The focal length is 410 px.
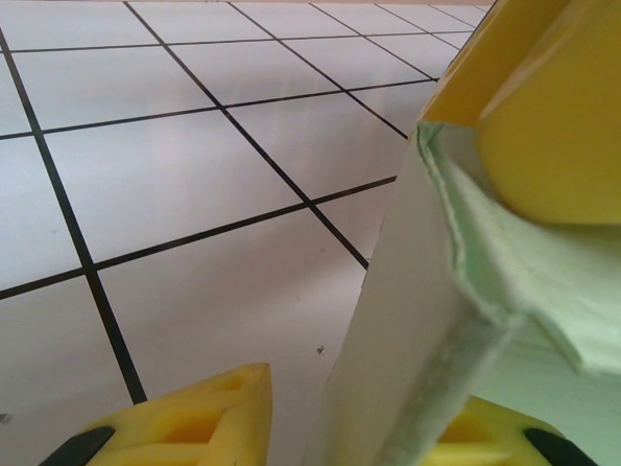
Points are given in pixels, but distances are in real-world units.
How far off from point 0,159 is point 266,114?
0.142 metres

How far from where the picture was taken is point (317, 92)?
11.73 inches

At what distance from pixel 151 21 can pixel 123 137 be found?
7.11 inches

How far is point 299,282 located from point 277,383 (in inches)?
1.73

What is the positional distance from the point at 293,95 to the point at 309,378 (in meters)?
0.208

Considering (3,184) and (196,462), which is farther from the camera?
(3,184)

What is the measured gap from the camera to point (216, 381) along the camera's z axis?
8.1 centimetres

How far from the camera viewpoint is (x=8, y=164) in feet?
0.611

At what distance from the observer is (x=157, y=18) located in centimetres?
34.8

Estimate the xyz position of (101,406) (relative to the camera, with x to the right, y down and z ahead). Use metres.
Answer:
(-0.060, 0.050, 0.119)

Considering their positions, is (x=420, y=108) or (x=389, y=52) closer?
(x=420, y=108)

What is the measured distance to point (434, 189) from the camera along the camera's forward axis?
0.050m

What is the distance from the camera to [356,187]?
0.220 meters

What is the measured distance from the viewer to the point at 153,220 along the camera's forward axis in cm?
17.7

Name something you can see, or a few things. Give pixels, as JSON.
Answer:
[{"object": "card", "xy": [419, 326]}]

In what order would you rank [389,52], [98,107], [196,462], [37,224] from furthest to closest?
[389,52], [98,107], [37,224], [196,462]

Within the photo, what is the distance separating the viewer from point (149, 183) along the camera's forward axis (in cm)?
19.4

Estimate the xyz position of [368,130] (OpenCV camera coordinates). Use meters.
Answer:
(0.038, -0.067, 0.269)
